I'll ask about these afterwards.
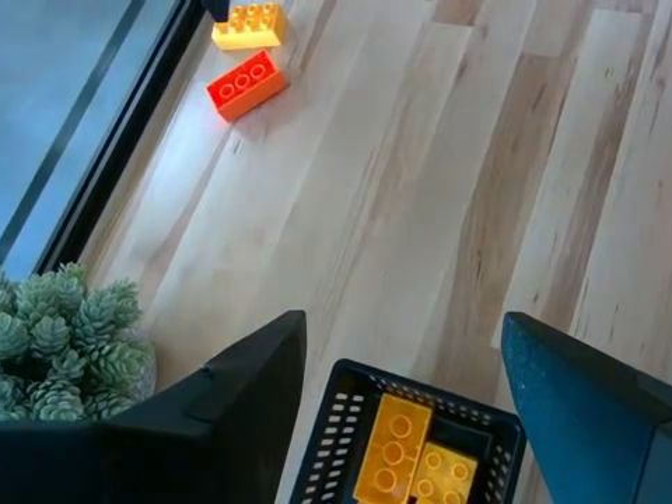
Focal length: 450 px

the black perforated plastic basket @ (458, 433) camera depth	28.1 cm.
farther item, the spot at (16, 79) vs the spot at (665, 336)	The spot at (16, 79).
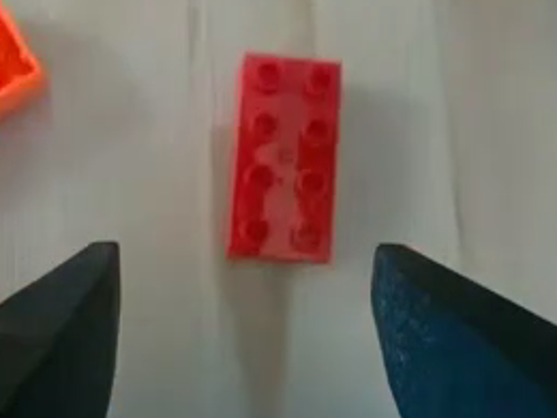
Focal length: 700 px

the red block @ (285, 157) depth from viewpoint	21.4 cm.
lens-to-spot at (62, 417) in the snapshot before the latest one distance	24.9 cm.
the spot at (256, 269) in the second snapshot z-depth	22.9 cm.
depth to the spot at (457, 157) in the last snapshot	24.5 cm.
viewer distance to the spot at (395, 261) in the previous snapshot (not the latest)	33.5 cm.
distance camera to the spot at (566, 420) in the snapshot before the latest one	7.7 cm.
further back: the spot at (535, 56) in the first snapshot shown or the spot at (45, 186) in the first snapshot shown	The spot at (45, 186) in the first snapshot shown.
